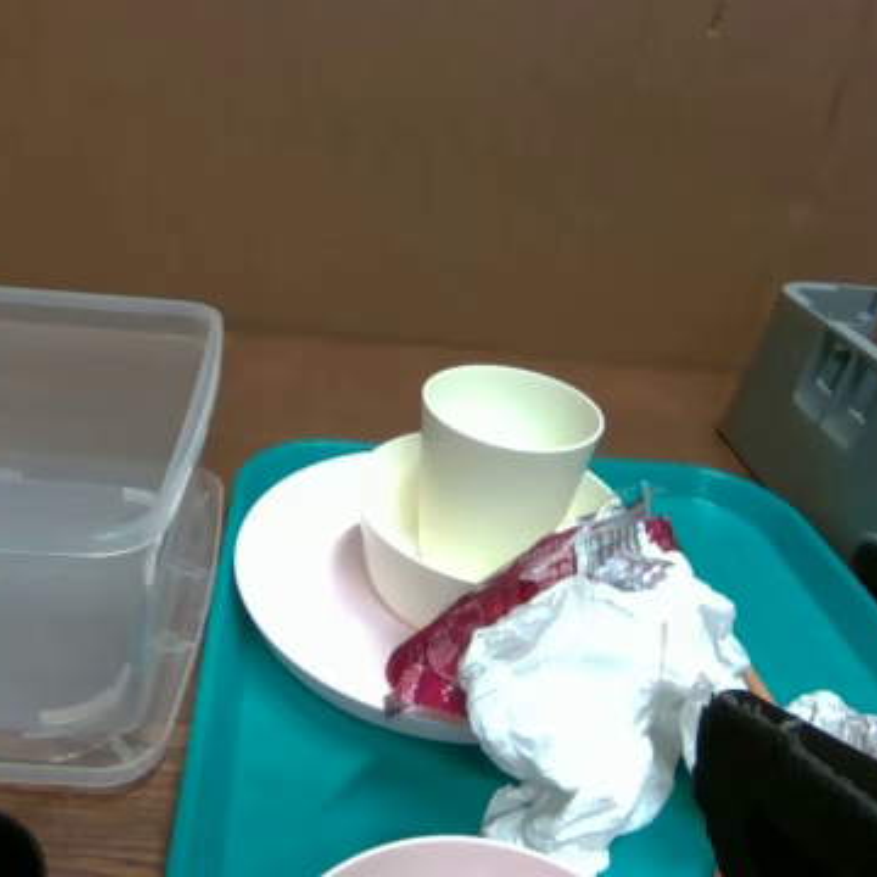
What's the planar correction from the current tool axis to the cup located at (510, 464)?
You'd move 7.1 centimetres to the right and 6.9 centimetres down.
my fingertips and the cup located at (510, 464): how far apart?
I'd put it at 22.0 centimetres.
